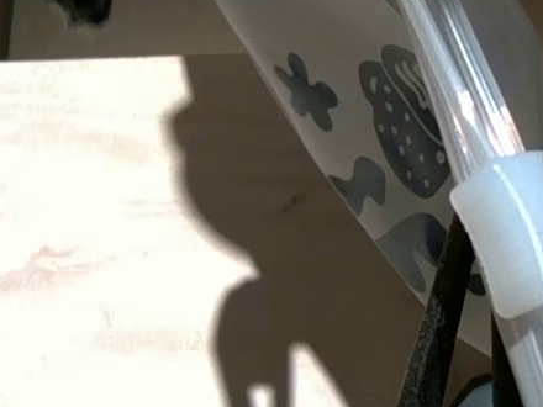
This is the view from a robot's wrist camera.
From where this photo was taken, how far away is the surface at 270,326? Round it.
10in
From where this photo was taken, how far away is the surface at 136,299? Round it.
10in
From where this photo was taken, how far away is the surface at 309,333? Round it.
9in
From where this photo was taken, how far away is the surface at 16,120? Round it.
12in
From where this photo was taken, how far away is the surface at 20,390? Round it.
9in
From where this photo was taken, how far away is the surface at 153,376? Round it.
9in
